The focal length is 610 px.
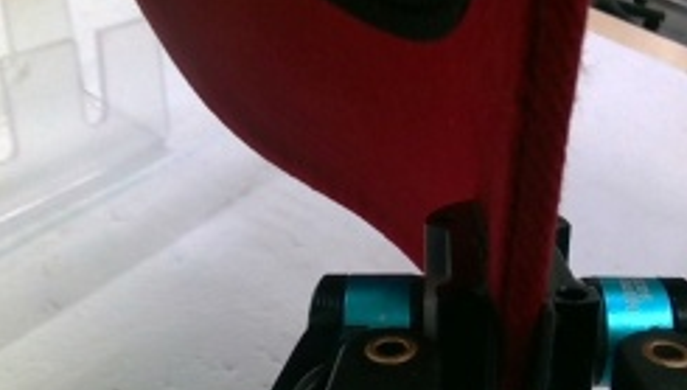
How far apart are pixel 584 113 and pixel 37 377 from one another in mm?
338

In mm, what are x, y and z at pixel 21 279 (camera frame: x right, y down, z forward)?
(-120, 32, 247)

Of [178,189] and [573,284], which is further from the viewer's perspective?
[178,189]

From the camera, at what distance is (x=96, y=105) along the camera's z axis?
10.80 inches

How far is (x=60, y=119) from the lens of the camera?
26.5 cm

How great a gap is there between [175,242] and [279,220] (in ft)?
0.149

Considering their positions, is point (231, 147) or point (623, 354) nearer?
point (623, 354)

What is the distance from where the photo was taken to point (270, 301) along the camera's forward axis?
0.248m

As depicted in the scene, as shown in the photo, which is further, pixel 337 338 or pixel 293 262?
pixel 293 262

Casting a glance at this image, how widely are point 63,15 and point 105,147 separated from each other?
0.077 meters

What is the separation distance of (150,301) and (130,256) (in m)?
0.026

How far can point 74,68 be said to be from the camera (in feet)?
0.849

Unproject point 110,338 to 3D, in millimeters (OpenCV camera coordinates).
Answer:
(-82, 52, 229)

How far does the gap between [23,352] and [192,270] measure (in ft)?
0.208

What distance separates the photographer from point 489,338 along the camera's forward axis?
0.262 feet

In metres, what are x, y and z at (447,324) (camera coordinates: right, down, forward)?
(0.014, 0.017, 0.080)

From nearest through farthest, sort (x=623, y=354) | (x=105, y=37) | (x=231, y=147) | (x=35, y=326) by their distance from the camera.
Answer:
1. (x=623, y=354)
2. (x=35, y=326)
3. (x=105, y=37)
4. (x=231, y=147)

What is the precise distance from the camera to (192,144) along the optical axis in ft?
1.054

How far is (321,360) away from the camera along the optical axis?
3.25 inches

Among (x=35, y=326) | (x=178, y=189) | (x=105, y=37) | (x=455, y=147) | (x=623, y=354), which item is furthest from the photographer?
(x=178, y=189)

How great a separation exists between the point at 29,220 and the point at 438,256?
0.230m

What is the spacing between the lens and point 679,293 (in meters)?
0.078

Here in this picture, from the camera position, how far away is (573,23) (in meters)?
0.061
